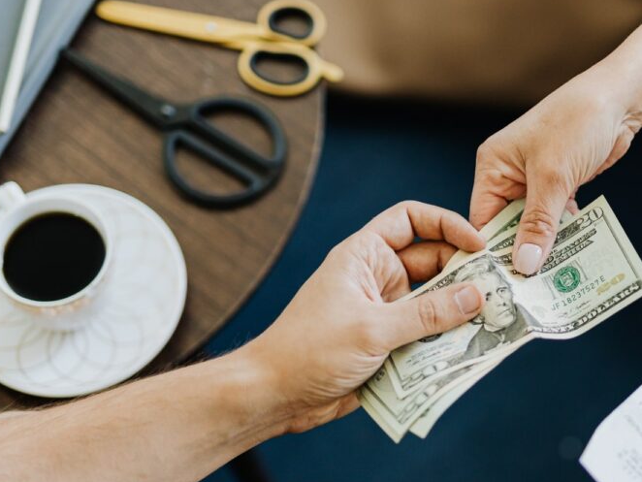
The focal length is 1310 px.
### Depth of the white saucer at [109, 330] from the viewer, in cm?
83.2

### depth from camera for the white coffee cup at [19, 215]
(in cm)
79.9

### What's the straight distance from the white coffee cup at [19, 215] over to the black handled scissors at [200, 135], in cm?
13.7

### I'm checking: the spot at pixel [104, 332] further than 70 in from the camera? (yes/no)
no

